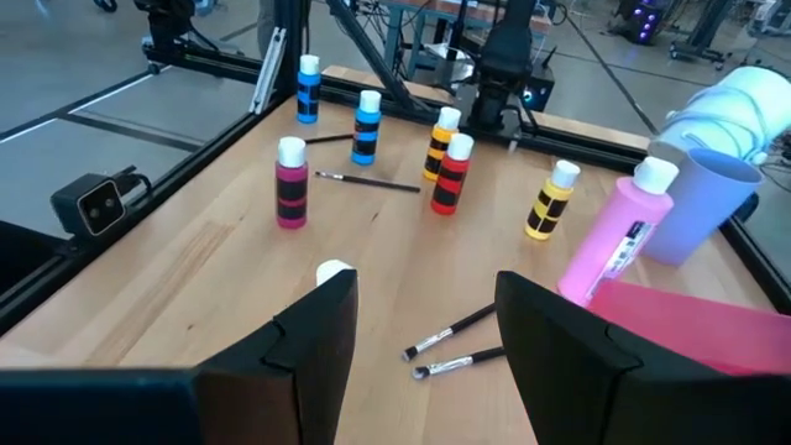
Q: Keeping the yellow bottle at (556, 192) where it is, which way must the pink black-banded bottle at (292, 165) be moved to reach it, right or left?
A: right
Q: gripper goes 20cm forward, fingertips short of the pink black-banded bottle at (292, 165)? (Y/N)
A: Y
